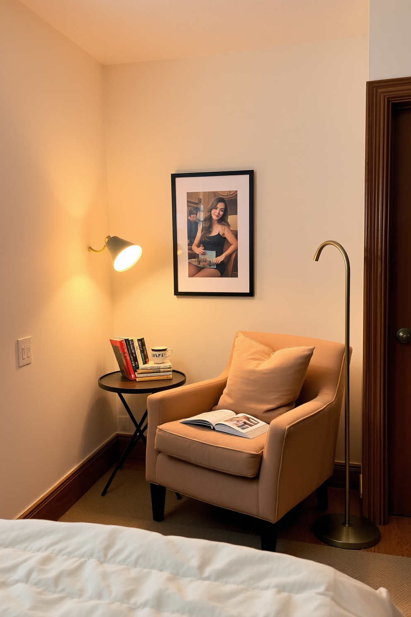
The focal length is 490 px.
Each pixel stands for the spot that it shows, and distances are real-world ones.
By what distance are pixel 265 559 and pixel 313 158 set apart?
243 centimetres

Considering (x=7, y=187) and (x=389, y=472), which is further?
(x=389, y=472)

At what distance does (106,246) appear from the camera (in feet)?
9.77

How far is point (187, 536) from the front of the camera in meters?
2.44

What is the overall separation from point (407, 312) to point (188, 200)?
149 centimetres

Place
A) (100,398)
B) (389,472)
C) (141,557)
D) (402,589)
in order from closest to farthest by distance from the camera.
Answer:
(141,557), (402,589), (389,472), (100,398)

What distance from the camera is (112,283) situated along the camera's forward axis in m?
3.38

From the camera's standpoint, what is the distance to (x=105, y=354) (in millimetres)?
3283

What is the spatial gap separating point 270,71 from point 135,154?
3.25ft

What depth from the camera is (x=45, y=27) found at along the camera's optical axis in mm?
2541

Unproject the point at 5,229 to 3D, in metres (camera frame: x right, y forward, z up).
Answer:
(-0.91, 2.23, 0.36)

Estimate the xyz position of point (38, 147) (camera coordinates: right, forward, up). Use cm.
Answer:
(-85, 250, 82)

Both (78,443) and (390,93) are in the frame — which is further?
(78,443)

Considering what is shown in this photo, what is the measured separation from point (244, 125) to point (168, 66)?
631 millimetres

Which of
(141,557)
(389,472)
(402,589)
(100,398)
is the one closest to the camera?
(141,557)

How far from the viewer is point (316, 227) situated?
9.70ft

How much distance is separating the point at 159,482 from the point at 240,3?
240 cm

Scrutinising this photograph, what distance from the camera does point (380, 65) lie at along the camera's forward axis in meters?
2.38

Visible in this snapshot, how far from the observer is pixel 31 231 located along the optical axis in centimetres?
243

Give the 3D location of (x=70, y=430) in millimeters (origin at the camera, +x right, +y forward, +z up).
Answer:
(-781, 2824, -702)

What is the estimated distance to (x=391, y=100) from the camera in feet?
7.82

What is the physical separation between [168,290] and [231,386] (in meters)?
0.92

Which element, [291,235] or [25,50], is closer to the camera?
[25,50]
